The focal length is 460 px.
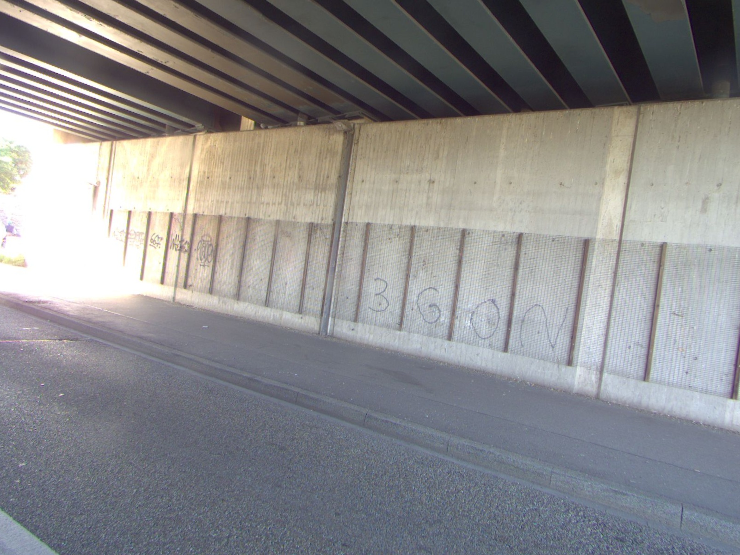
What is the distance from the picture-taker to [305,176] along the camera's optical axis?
10.6 metres

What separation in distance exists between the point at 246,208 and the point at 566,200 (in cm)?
763

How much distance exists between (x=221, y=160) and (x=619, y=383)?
413 inches

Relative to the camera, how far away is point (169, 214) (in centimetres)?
1332

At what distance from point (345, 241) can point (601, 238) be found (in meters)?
5.04

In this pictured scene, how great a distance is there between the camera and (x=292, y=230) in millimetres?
10668

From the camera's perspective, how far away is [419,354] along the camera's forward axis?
28.5 ft

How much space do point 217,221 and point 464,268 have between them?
706 cm

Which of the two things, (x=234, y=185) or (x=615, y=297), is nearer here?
(x=615, y=297)

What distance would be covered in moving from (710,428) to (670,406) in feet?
1.72

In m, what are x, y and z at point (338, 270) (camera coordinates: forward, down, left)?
(9.91, -0.13, 0.67)

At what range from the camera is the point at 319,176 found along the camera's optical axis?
10.4 m

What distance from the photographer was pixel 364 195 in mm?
9686

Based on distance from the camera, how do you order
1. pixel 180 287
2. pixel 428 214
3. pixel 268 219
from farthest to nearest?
pixel 180 287 > pixel 268 219 > pixel 428 214

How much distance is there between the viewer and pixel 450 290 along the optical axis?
844cm

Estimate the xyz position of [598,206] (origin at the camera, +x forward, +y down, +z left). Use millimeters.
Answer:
(7189, -1091, -3651)

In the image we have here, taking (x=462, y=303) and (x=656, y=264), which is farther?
(x=462, y=303)

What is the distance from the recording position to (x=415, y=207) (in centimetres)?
899

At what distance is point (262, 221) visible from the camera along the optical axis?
1132cm

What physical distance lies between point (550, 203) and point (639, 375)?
2944 millimetres

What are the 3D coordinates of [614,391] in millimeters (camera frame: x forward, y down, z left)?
(6838, 1677, -3760)

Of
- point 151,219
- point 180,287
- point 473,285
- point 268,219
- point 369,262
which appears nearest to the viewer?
point 473,285

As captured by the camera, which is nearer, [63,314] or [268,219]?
[63,314]
